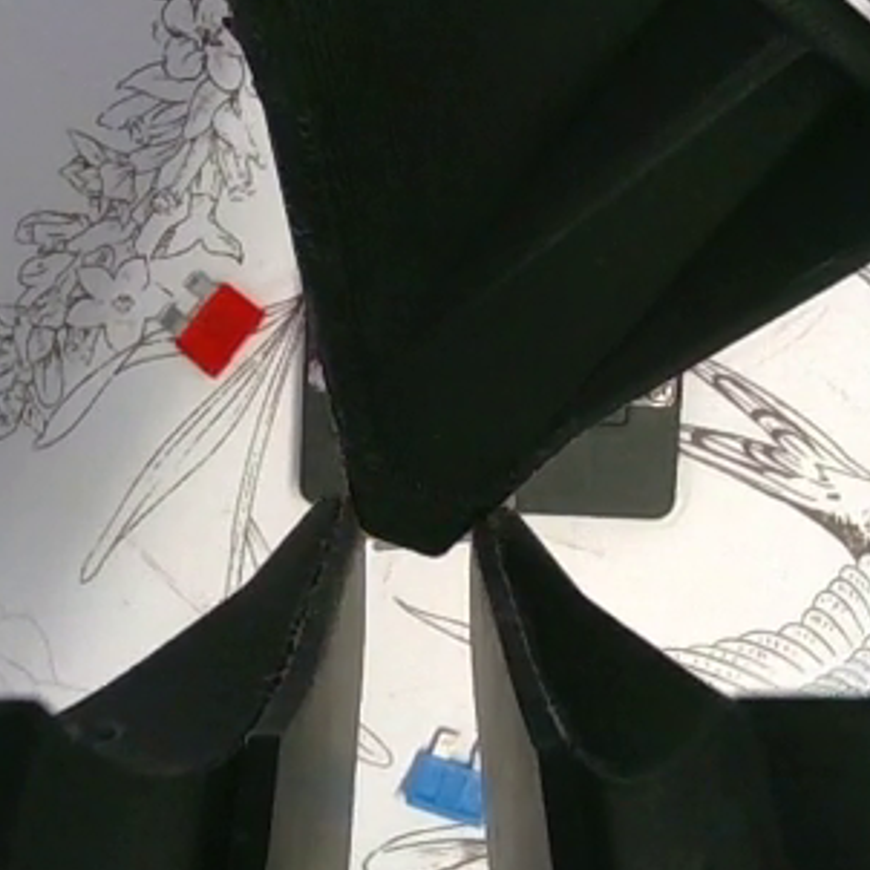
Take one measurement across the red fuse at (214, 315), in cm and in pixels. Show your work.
Physical size: about 1.8 cm
Edge pixels: (186, 355), (233, 289)
Size in the image = sqrt((233 - 186)^2 + (355 - 289)^2) = 81 px
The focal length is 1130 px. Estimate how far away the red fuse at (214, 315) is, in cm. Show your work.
Depth = focal length * physical size / size in the image = 1130 * 1.8 / 81 = 25.1 cm
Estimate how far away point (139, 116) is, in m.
0.25
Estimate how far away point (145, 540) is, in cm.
25.9
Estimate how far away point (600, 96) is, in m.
0.10
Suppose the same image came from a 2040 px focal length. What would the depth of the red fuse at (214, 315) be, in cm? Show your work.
Depth = focal length * physical size / size in the image = 2040 * 1.8 / 81 = 45.3 cm
